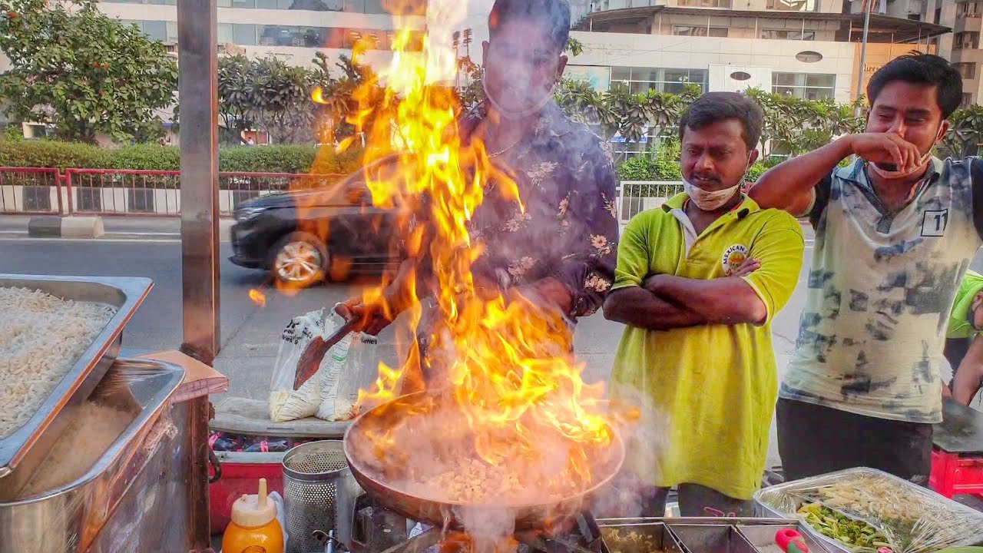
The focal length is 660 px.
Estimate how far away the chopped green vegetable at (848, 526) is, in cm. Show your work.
Opposite edges: (800, 503), (893, 552)
Actual size: about 37.6 cm
Apparent size = sqrt((893 - 800)^2 + (552 - 503)^2) = 105 px
Distance = focal length * actual size / apparent size = 660 * 37.6 / 105 = 236.3 cm
